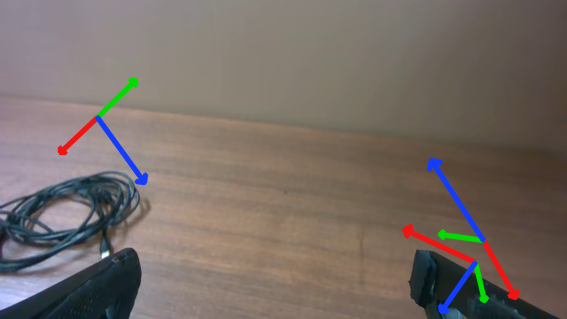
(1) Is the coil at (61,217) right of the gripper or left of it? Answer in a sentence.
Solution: Relative to my fingers, the coil at (61,217) is on my left.
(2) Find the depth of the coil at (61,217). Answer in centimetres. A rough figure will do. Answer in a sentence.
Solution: The depth at the coil at (61,217) is 35 centimeters.
